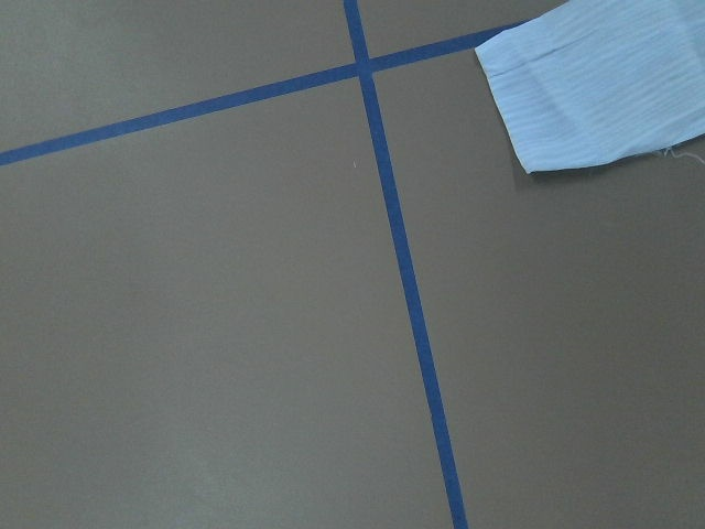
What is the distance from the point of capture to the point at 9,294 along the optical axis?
398mm

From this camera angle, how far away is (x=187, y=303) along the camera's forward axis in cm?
38.4

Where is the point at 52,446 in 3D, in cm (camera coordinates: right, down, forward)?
(-23.3, 13.9, 39.6)

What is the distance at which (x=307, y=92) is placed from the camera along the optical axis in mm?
373

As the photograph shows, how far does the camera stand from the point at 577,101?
352mm

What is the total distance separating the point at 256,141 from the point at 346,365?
0.177 metres

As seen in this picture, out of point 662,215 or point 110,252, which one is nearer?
point 662,215

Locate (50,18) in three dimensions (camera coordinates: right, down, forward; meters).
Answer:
(-0.233, -0.192, 0.392)

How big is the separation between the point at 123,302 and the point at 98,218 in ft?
0.219

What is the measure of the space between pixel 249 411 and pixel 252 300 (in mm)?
83

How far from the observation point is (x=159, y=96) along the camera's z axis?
0.384m

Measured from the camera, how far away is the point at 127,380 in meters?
0.390

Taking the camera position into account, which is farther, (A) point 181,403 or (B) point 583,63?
(A) point 181,403

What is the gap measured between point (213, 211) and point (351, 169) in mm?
108

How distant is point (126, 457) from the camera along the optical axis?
0.390 meters

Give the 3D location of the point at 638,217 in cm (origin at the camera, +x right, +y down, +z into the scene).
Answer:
(19.7, -3.4, 35.3)

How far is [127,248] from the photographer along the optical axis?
0.388m

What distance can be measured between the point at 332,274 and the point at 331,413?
0.101 meters

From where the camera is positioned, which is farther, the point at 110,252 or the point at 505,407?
the point at 110,252

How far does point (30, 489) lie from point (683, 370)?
1.612 feet

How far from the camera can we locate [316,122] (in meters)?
0.373
